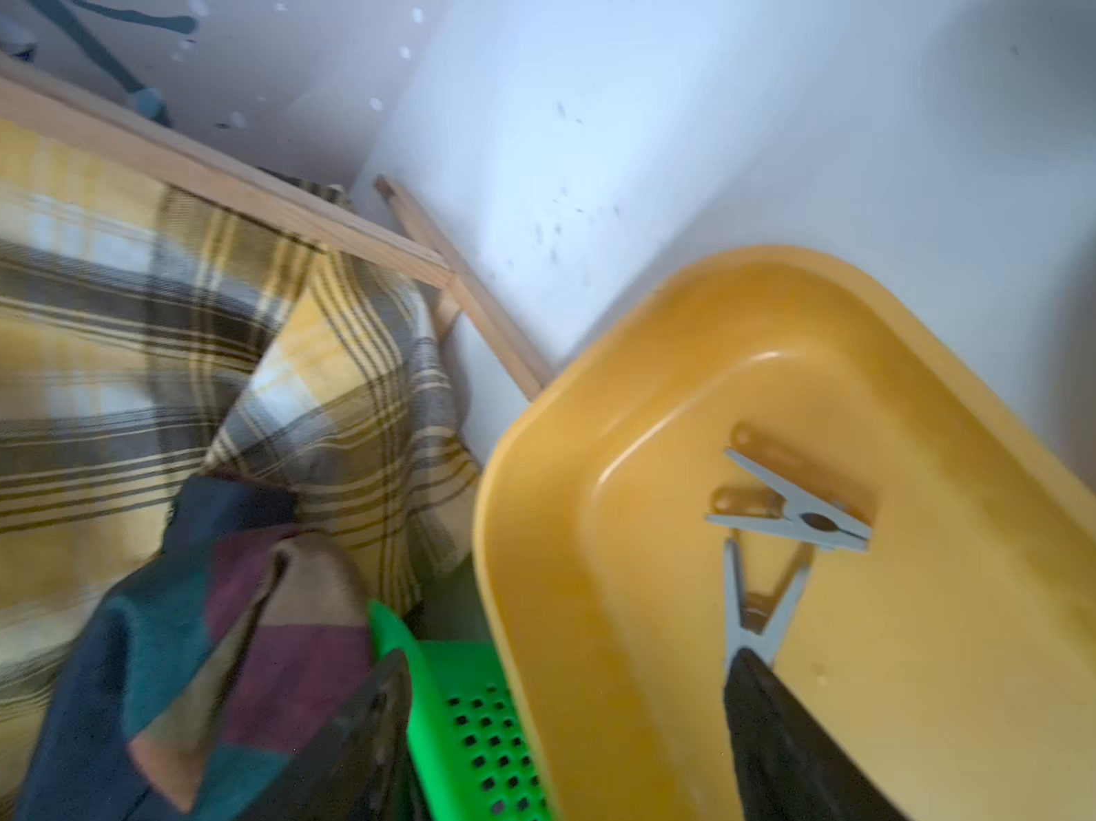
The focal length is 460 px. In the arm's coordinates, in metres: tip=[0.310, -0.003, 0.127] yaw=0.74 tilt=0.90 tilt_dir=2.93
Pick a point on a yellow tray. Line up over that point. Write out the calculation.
Yellow tray: at (497, 501)
Going straight down, the gripper lands at: (730, 605)
Gap right in the picture: about -0.078 m
Gap up in the picture: about 0.036 m
Picture right, in the arm's axes = (cos(yaw), sin(yaw)) = (cos(0.74), sin(0.74)) = (0.738, 0.674)
Picture up, in the arm's axes = (-sin(yaw), cos(yaw)) = (-0.674, 0.738)
Move = gap right * picture right + gap up * picture up = -0.078 * (0.738, 0.674) + 0.036 * (-0.674, 0.738) = (-0.082, -0.026) m
New position = tip + move = (0.310, -0.003) + (-0.082, -0.026) = (0.228, -0.029) m
Distance to move = sqrt((-0.082)^2 + (-0.026)^2) = 0.086 m
Lined up before the move (within 0.02 m)? 0.086 >= 0.02, so no
